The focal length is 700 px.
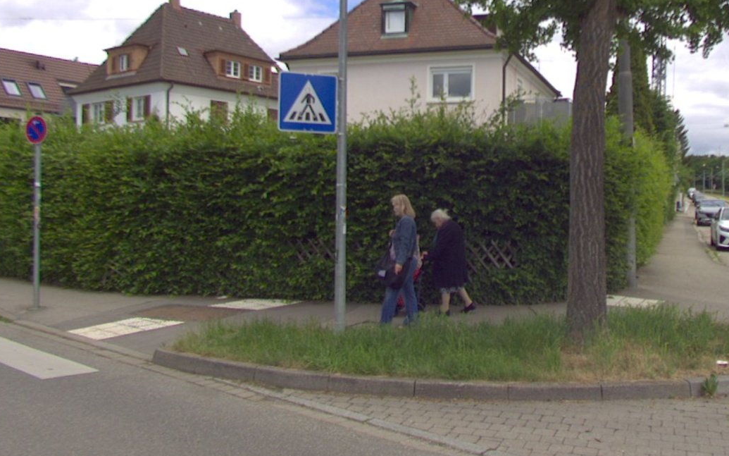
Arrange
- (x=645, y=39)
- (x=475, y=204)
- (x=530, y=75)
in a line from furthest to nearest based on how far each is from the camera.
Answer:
(x=530, y=75) > (x=475, y=204) > (x=645, y=39)

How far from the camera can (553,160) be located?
10.0 metres

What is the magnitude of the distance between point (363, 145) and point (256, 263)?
251cm

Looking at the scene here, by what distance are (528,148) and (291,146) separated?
3441 millimetres

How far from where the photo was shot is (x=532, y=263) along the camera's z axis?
10.1 meters

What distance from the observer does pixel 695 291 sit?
1122cm

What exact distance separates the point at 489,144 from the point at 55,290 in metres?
8.10

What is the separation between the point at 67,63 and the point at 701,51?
60.2m

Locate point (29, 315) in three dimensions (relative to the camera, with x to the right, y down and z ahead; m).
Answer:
(-4.69, 1.19, 10.75)

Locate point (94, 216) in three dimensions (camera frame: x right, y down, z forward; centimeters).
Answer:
(-454, -20, 1264)

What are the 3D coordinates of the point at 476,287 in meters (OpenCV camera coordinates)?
(1.60, 0.82, 9.95)

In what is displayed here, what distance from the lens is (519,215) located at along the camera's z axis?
9.97m

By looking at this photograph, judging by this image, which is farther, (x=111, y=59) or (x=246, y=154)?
(x=111, y=59)

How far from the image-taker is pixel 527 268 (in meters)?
10.1

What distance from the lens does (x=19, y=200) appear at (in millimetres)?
14922

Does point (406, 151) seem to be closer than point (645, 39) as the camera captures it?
No

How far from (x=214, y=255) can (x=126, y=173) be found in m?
2.12

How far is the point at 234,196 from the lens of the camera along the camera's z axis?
445 inches

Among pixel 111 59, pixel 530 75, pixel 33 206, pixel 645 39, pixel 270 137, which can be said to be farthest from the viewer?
pixel 111 59

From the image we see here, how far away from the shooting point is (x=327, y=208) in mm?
10644

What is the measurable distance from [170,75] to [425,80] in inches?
646

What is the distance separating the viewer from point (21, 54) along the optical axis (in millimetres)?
57889
